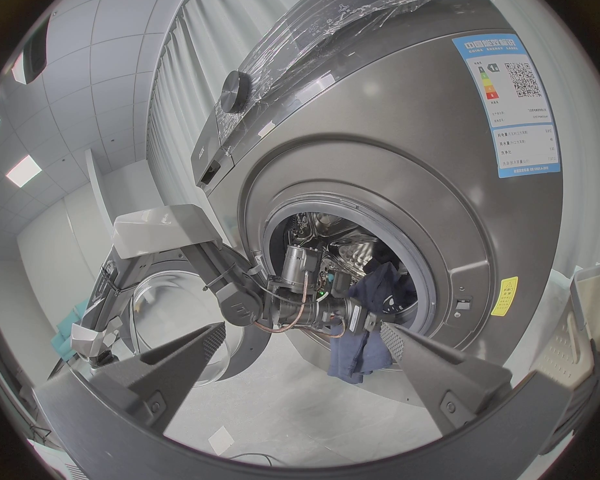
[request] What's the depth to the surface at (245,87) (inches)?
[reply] 6.2 inches
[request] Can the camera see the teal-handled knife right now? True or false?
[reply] false
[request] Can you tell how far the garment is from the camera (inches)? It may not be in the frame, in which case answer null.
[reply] 10.6 inches
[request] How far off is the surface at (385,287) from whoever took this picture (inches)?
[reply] 14.6 inches
